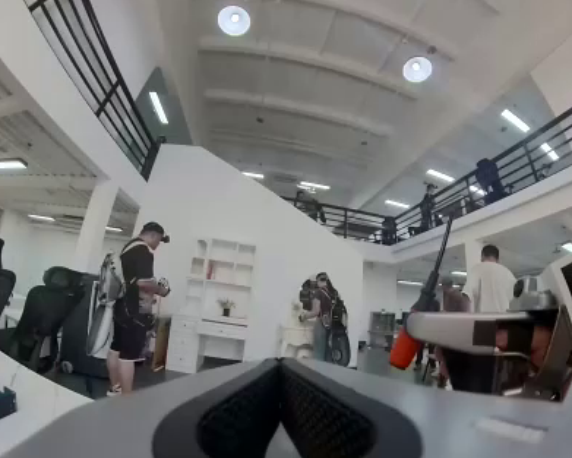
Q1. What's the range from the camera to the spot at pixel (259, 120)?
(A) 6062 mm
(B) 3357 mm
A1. (A) 6062 mm

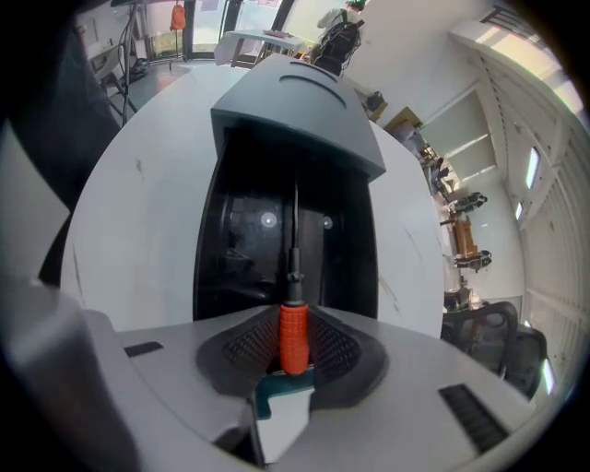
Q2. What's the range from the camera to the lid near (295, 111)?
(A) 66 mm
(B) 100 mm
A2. (B) 100 mm

